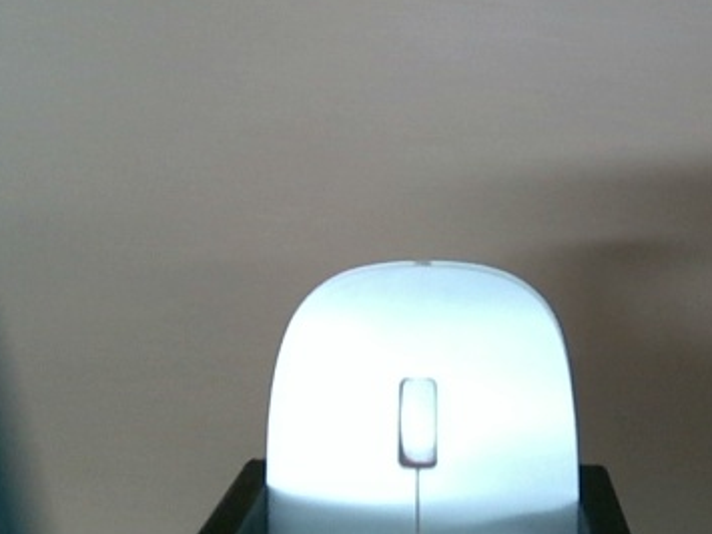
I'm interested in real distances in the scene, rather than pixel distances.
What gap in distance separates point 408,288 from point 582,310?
0.12 meters

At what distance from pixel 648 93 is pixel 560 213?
48 millimetres

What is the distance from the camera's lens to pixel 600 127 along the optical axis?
23.7cm

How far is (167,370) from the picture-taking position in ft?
1.05

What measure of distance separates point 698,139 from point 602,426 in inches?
4.07

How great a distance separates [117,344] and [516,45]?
196 millimetres

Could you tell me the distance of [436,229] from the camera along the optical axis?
0.873ft

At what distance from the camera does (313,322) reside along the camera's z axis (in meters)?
0.15

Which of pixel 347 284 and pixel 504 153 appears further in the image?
pixel 504 153

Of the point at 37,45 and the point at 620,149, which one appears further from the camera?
the point at 37,45

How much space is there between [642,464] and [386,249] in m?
0.12

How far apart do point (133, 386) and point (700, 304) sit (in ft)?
0.72

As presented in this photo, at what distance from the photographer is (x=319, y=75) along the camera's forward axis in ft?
0.88

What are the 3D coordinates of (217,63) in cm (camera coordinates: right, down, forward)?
(-4.8, -7.2, 28.0)

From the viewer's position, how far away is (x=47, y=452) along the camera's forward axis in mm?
354

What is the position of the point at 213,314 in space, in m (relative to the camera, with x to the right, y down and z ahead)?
(-0.052, 0.017, 0.307)

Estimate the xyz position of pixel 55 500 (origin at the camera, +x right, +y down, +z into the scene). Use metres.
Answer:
(-0.125, 0.098, 0.360)

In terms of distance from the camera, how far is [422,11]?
248 mm

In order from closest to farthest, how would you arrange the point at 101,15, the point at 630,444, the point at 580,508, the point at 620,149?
the point at 580,508, the point at 620,149, the point at 630,444, the point at 101,15

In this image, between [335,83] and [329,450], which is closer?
[329,450]

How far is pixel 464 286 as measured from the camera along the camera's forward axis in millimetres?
150

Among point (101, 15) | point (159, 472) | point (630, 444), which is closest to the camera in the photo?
point (630, 444)

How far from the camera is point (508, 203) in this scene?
0.26 meters
